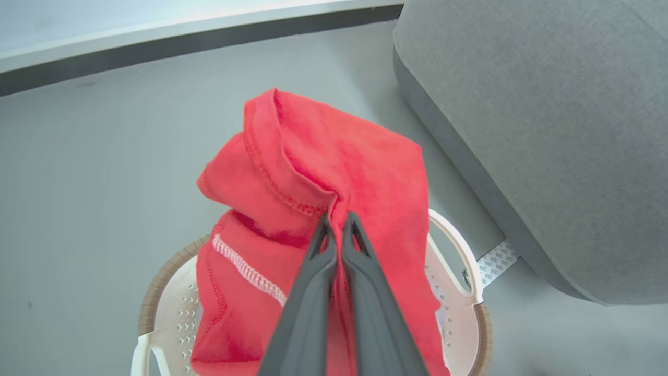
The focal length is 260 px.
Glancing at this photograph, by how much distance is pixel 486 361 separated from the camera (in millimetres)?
215

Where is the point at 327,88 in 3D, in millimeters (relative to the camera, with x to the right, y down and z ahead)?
(-14, -238, 543)

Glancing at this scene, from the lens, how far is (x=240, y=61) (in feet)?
1.72

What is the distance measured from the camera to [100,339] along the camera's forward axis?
0.30 m

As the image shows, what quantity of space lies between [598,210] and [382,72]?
0.48 m

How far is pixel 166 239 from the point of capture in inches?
14.34

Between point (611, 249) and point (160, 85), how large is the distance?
72.3 cm

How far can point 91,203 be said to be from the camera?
0.36 meters

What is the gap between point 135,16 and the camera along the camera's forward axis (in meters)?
0.42

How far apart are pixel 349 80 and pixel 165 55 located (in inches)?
14.97

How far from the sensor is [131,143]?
40.6 cm

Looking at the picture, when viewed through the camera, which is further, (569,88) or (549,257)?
(549,257)

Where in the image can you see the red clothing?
(344, 157)

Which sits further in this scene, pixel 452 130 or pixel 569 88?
pixel 452 130

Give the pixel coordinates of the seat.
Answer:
(548,120)

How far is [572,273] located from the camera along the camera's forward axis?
330mm

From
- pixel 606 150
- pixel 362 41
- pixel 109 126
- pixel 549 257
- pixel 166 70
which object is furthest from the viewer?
pixel 362 41

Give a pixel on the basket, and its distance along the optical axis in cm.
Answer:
(167, 282), 23.5 cm

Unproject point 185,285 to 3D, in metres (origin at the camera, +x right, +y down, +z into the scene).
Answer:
(-0.152, 0.087, 0.255)

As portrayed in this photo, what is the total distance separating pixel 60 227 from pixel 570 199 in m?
0.67
